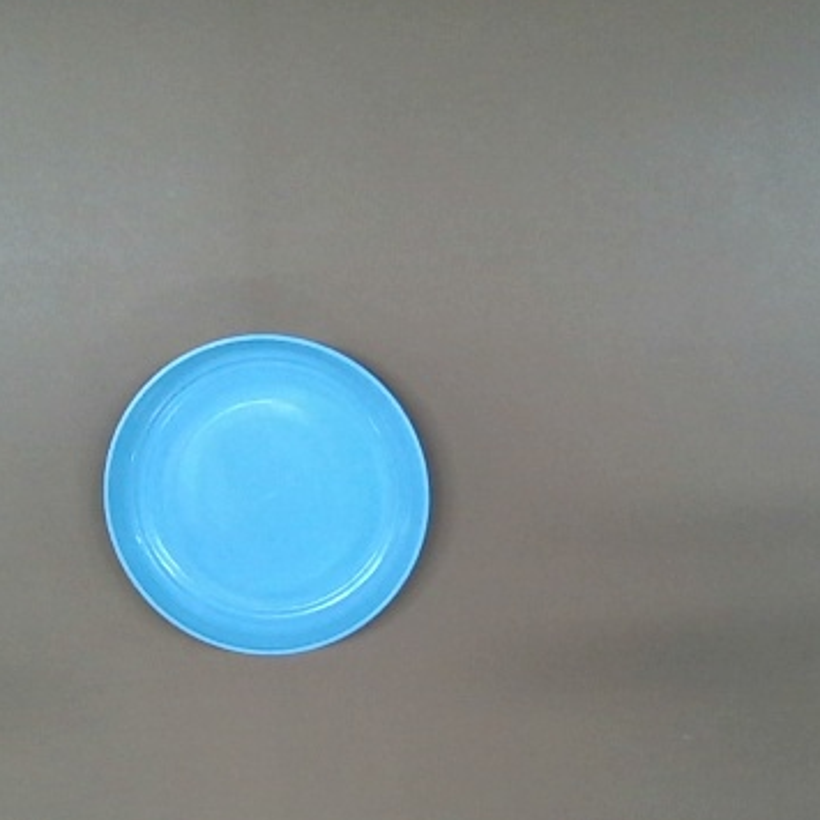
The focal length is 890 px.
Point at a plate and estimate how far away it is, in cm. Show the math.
Location: (268, 494)
Opposite edges: (122, 566), (411, 422)
Size in the image = √((411 - 122)² + (566 - 422)²) = 323 px
Real size ≈ 20.2 cm
Depth = focal length · real size / size in the image = 890 · 20.2 / 323 = 55.7 cm
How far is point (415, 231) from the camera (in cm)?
53.6
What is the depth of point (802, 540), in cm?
57.1
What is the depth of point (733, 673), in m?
0.589
